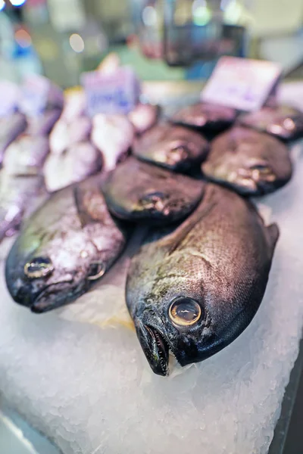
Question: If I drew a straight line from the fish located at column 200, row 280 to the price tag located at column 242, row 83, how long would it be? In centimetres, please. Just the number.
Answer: 52.4

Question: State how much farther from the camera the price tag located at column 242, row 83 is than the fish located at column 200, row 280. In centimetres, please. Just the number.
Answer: 38.0

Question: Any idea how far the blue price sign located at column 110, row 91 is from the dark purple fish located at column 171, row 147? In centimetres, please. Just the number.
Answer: 29.8

